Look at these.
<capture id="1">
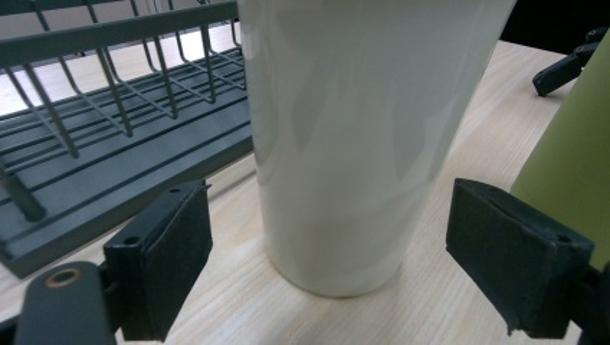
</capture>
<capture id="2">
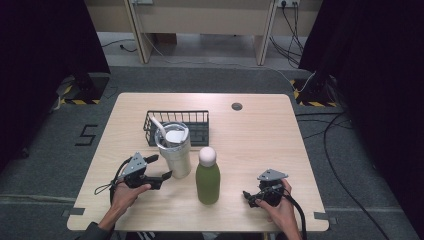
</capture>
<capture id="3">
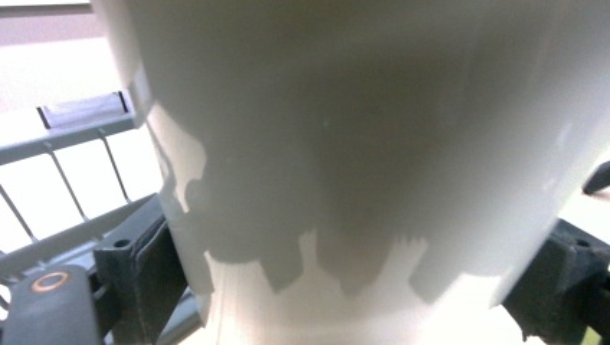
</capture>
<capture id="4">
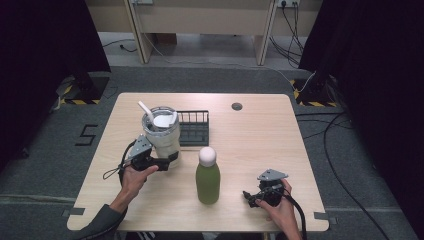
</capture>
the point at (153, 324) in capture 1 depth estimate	6.7 cm
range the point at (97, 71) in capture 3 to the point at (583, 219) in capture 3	163.9 cm
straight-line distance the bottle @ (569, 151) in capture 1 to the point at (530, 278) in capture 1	11.7 cm
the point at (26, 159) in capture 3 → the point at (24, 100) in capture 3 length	124.7 cm
